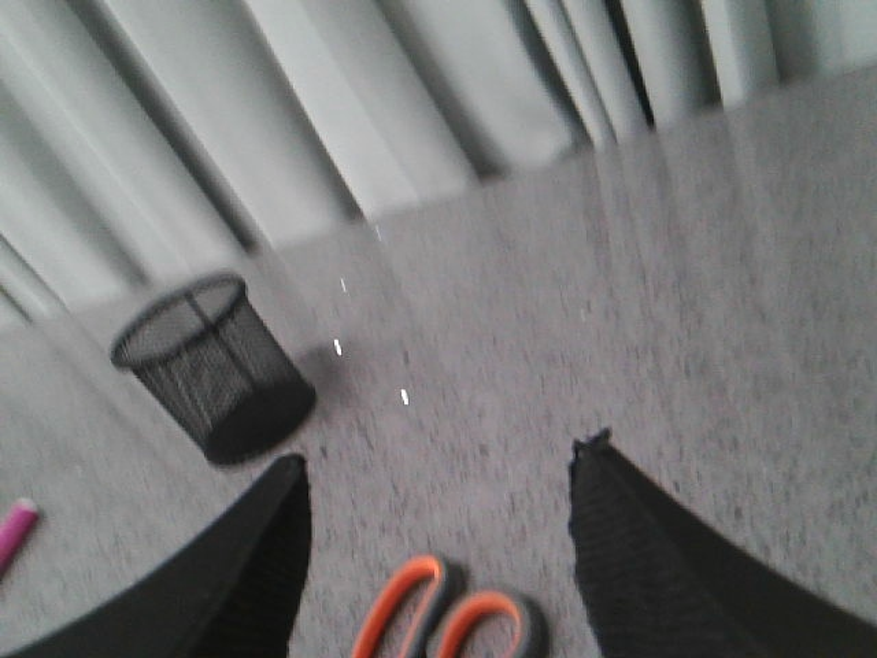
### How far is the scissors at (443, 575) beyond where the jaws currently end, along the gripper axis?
0.126 meters.

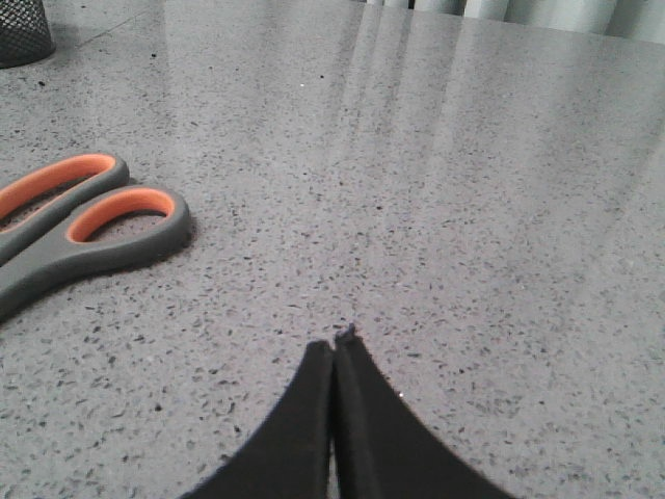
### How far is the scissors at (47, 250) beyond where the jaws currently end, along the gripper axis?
0.073 meters.

